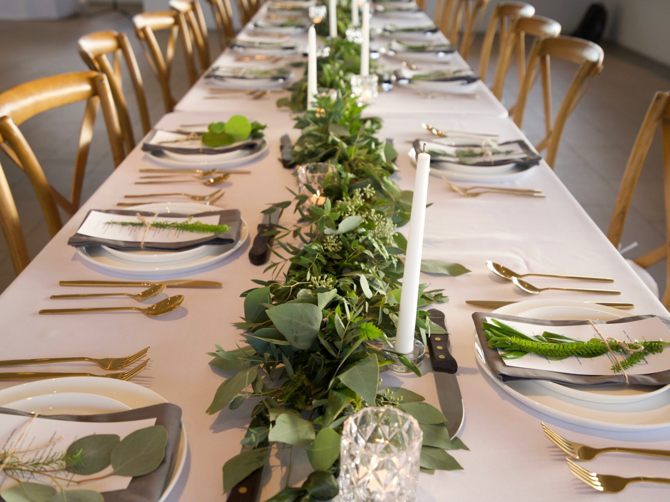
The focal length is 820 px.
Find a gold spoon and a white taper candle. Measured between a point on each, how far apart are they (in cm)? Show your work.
Gold spoon: at (147, 310), depth ≈ 114.6 cm
White taper candle: at (413, 257), depth ≈ 95.6 cm
Offset in the image plane ≈ 36.3 cm
Depth offset = 114.6 - 95.6 = 19.0 cm
Total distance = √(offset in the image plane² + depth offset²) = √(36.3² + 19.0²) = 41.0 cm
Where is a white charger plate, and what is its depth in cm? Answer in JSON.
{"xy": [475, 174], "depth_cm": 155.5}
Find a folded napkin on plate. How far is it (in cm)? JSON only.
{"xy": [181, 245], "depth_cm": 126.0}
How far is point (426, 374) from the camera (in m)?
1.051
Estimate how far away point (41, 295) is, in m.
1.179
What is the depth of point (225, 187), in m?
1.518
